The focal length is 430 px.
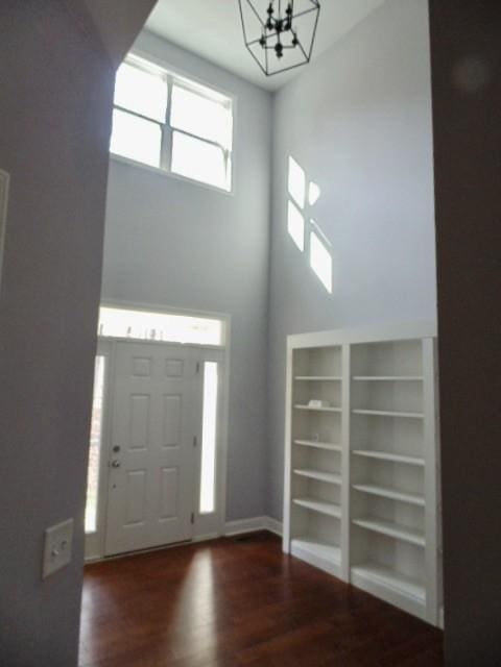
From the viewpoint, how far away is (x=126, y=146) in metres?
5.01

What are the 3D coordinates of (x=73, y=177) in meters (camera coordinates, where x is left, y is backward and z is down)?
(0.53, -1.29, -0.46)

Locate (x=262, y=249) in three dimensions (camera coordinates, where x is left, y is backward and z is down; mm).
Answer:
(-163, -5898, -1141)

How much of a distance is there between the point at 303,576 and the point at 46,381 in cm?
381

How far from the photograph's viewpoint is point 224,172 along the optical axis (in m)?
5.82

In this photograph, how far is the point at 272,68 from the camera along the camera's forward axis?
576 cm

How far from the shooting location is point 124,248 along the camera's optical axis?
475 centimetres

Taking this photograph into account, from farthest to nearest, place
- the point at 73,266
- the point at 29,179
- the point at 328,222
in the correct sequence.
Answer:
the point at 328,222
the point at 73,266
the point at 29,179

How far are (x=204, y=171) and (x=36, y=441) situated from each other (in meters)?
5.13

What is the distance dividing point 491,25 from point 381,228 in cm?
382

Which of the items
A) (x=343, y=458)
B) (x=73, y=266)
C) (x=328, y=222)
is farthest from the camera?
(x=328, y=222)

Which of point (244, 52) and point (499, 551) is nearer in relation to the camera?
point (499, 551)

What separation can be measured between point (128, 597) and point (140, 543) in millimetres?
1013

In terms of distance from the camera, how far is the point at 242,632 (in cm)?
314

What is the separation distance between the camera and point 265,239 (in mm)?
5949

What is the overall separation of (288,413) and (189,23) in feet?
15.2

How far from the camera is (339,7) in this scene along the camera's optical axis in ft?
15.7

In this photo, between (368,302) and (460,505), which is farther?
(368,302)

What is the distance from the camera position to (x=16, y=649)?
102cm

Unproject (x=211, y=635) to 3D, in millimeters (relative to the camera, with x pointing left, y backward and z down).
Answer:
(278, -3080, 2143)

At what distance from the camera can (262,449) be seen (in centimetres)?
566

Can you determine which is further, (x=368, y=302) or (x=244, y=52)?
(x=244, y=52)

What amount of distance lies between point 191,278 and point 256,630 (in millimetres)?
3581
